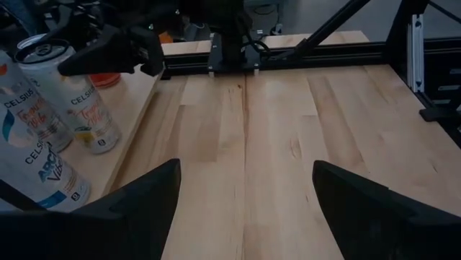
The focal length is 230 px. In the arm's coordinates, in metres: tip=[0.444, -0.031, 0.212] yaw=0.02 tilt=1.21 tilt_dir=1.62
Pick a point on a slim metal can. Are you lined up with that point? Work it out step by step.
Slim metal can: at (21, 100)
Going straight down, the gripper lands: below the image
Offset right in the image ≈ -0.290 m
Offset up in the image ≈ 0.185 m
Image right, in the arm's axes = (cos(yaw), sin(yaw)) = (cos(0.02), sin(0.02)) = (1.000, 0.020)
Image up, in the arm's axes = (-sin(yaw), cos(yaw)) = (-0.020, 1.000)
Move = offset right × image right + offset up × image up = -0.290 × (1.000, 0.020) + 0.185 × (-0.020, 1.000) = (-0.294, 0.179) m
New position = tip + move = (0.444, -0.031) + (-0.294, 0.179) = (0.150, 0.148) m
Distance to move = √((-0.294)² + 0.179²) = 0.344 m
Lined up (within 0.02 m)? 0.344 ≥ 0.02, so no
